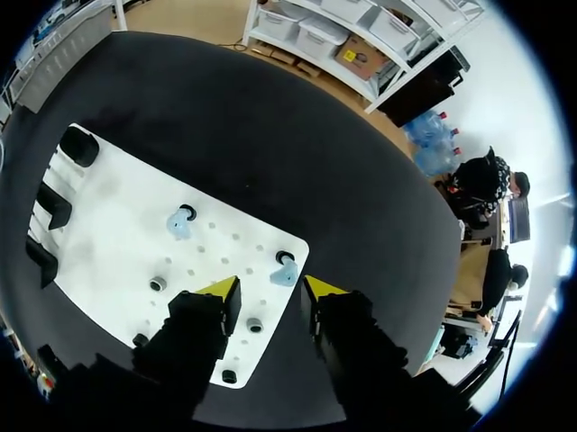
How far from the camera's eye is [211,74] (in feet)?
0.540

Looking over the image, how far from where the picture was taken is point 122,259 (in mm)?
110

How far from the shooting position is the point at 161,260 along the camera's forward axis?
0.121 m

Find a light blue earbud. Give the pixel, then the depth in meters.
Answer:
(284, 269), 0.117 meters

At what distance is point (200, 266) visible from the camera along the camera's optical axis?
12.9cm

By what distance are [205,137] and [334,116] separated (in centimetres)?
14.6

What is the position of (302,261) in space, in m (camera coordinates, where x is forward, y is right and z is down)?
(0.152, 0.021, 0.042)

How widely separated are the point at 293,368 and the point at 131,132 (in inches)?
11.01

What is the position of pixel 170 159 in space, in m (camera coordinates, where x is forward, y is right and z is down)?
(0.142, -0.091, -0.043)

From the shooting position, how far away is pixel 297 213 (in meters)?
0.165

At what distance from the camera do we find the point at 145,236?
0.120 meters

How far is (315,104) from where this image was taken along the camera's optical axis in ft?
0.631

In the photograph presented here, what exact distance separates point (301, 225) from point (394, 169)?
156mm

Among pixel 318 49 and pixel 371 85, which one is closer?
pixel 318 49

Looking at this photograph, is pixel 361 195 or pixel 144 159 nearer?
pixel 144 159

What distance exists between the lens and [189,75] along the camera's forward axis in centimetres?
15.7

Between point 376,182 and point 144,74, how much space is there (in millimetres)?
308

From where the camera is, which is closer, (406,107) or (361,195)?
(361,195)
